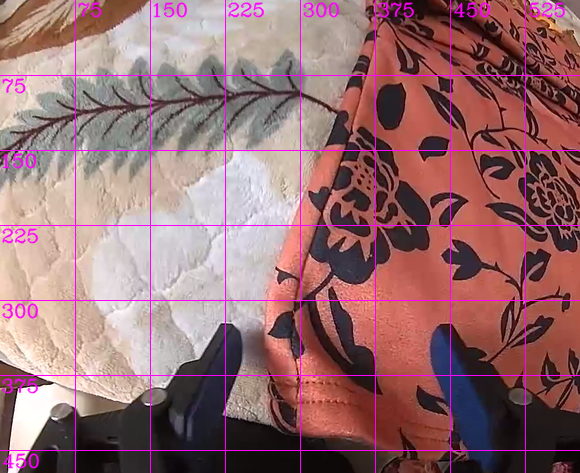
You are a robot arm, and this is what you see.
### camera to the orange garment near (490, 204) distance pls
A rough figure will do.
0.16 metres

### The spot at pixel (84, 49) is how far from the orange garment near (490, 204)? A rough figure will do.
0.25 metres

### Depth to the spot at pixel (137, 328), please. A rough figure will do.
0.13 metres

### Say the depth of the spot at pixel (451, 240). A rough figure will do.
0.14 metres

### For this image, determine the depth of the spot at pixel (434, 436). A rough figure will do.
0.13 metres

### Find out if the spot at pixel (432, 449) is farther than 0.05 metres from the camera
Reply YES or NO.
YES

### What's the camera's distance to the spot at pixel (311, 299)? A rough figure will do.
0.13 metres

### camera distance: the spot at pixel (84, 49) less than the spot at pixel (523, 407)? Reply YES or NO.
NO

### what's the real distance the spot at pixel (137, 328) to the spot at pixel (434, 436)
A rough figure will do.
0.14 metres

